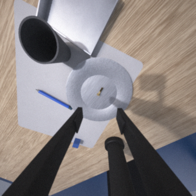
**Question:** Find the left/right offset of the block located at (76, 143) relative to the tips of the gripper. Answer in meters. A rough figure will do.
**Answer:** left by 0.10 m

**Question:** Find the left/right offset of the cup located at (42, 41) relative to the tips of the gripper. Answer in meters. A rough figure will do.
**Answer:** left by 0.13 m

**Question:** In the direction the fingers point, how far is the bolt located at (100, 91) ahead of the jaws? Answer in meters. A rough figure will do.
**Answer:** 0.11 m

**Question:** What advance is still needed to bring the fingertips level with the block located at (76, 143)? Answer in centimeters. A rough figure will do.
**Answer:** 10 cm

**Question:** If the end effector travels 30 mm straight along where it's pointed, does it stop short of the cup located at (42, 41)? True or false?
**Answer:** true

